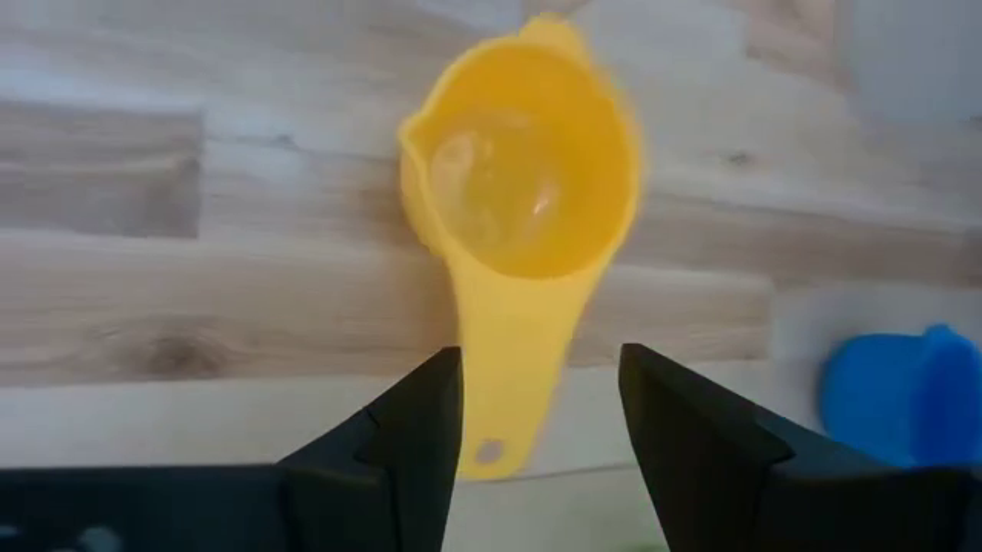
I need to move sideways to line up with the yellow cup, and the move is 0.2 cm left.
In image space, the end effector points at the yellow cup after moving up.
